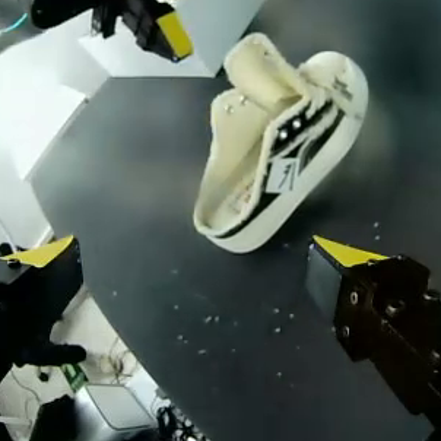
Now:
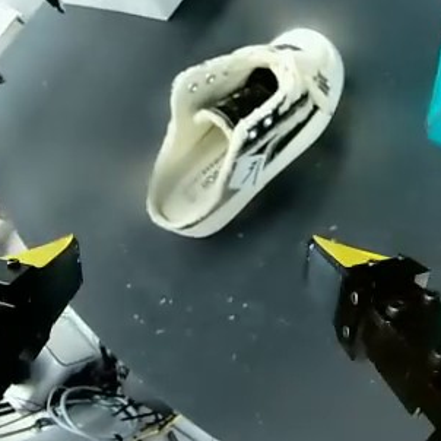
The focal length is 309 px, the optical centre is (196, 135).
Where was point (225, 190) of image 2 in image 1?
[262, 193]
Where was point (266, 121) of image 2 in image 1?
[295, 123]
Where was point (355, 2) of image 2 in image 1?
[374, 27]
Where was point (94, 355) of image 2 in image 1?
[149, 424]
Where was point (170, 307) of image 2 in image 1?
[215, 324]
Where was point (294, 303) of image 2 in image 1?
hidden
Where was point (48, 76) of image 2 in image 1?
[113, 135]
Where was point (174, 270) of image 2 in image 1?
[221, 287]
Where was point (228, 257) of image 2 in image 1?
[274, 268]
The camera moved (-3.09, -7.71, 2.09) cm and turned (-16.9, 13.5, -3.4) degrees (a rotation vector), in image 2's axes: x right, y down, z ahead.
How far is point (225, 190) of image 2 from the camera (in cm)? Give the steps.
In image 1: (262, 193)
Lens distortion: small
With the camera's turn undone = (262, 193) rotated by (16.9, -13.5, 3.4) degrees = (187, 102)
Disparity in y = 102 - 190 = -88 px
Pixels from centre = 102 - 135 = -33 px
Depth = (focal length * move down - pixels from centre * move ahead) / disparity = (309 * (-7.71) - (-33) * 2.09) / (-88) = (-2382.39 - (-68.97)) / (-88) = -2313.42 / (-88) = 26.3 cm
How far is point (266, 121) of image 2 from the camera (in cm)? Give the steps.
In image 1: (295, 123)
Lens distortion: small
With the camera's turn undone = (295, 123) rotated by (16.9, -13.5, 3.4) degrees = (225, 34)
Disparity in y = 34 - 121 = -87 px
Pixels from centre = 34 - 135 = -101 px
Depth = (focal length * move down - pixels from centre * move ahead) / disparity = (309 * (-7.71) - (-101) * 2.09) / (-87) = (-2382.39 - (-211.09)) / (-87) = -2171.3 / (-87) = 25.0 cm
